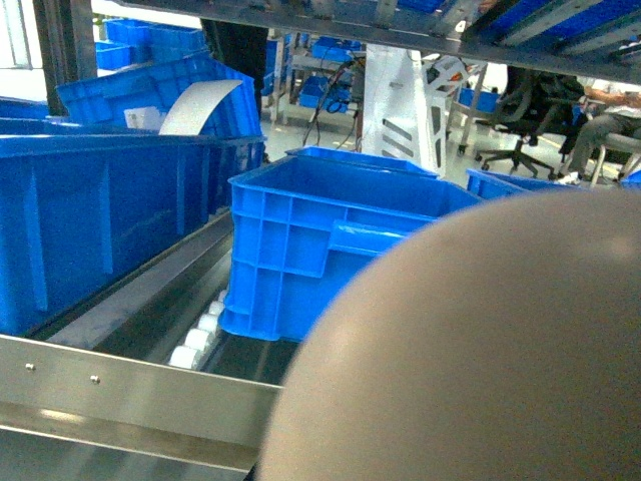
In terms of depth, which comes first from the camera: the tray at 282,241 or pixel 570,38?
That's the tray at 282,241.
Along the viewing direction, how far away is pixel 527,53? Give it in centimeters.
About 107.9 cm.
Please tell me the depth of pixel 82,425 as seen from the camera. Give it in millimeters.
It's 365 mm away.
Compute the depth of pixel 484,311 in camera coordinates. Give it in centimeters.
Somewhere near 6.8 cm.
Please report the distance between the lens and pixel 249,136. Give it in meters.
I'd estimate 0.927 m.
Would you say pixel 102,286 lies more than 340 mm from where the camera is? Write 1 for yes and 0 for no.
1
